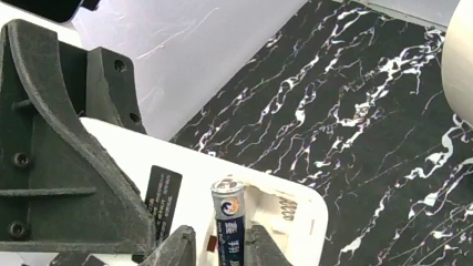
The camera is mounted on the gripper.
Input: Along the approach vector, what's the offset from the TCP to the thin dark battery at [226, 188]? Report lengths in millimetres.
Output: 8 millimetres
